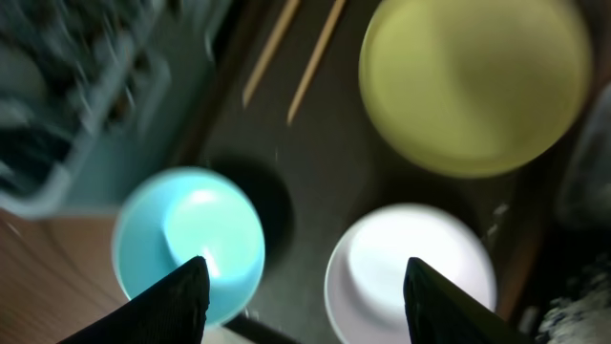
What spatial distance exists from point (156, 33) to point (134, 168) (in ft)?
0.35

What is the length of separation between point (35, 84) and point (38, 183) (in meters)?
0.10

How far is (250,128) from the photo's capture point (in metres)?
0.29

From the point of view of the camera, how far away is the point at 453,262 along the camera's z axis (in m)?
0.25

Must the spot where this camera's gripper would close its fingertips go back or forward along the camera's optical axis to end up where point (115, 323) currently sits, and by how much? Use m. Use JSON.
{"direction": "back", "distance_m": 0.037}

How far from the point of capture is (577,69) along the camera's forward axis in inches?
10.05

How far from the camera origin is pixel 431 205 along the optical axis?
27.2 centimetres

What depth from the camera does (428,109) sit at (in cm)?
27.7

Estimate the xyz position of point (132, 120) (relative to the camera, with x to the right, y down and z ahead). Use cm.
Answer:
(-12.7, -3.7, 23.0)

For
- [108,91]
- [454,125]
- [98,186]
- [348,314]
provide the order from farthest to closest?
[454,125], [348,314], [98,186], [108,91]

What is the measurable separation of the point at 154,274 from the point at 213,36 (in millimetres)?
212

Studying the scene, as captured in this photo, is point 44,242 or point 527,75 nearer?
point 527,75

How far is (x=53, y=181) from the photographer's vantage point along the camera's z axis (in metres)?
0.20

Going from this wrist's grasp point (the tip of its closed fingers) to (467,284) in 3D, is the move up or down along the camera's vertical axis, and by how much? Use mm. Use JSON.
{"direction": "down", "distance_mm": 52}

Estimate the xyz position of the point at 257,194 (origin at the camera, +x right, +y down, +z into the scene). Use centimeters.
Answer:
(-4.1, 2.2, 28.4)

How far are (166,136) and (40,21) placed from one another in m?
0.18

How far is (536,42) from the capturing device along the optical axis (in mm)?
267

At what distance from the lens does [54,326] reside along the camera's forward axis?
0.946 feet

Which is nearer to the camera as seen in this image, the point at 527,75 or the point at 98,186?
the point at 98,186

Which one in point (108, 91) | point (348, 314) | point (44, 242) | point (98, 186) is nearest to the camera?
point (108, 91)

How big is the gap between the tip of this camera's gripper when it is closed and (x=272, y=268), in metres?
0.19

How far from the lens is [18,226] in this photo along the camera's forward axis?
0.980 ft

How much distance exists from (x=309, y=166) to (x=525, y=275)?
8.17 inches

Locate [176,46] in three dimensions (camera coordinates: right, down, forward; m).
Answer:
(-0.097, -0.095, 0.235)

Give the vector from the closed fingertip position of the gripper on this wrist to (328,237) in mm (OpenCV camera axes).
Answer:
(24, 24, 181)

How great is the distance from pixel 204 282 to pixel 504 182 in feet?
0.90
